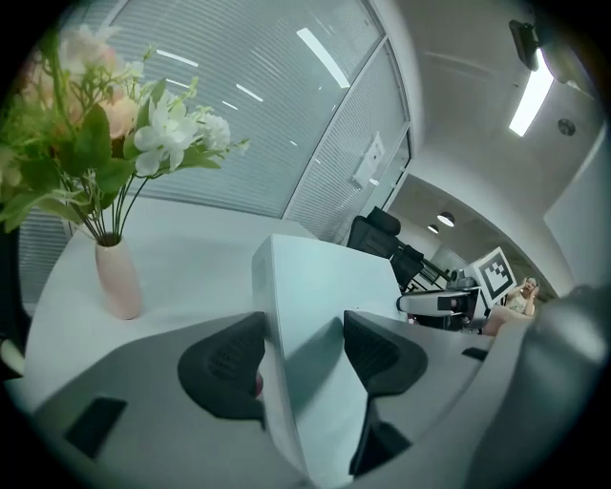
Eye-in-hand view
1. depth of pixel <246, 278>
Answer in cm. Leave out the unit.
35.1
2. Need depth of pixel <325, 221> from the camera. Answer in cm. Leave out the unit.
134.8
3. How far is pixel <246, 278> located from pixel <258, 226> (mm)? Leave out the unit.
356
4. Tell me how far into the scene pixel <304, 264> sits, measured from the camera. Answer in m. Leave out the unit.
0.110
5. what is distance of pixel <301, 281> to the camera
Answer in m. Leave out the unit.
0.104
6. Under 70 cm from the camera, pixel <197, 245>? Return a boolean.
true
